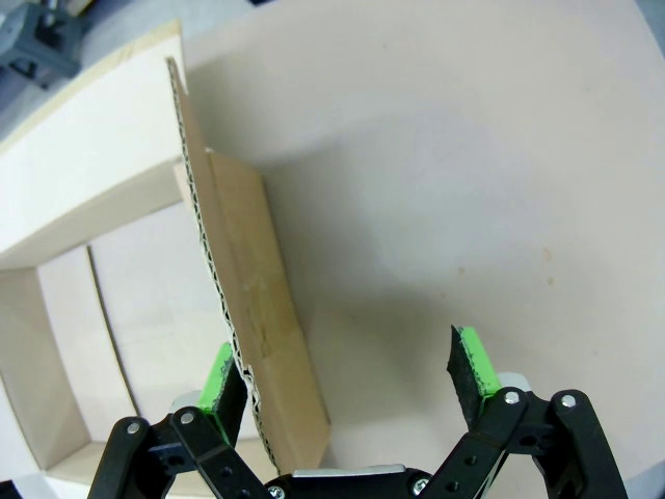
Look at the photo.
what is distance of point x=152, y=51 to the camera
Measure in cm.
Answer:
22.8 centimetres
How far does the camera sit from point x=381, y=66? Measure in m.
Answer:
0.308 metres
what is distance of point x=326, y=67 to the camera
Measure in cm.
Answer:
31.7 centimetres
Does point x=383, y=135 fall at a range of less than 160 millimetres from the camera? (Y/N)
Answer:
N
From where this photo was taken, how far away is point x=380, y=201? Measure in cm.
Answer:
31.6 centimetres
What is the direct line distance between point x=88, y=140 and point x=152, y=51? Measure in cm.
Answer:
8.5 centimetres
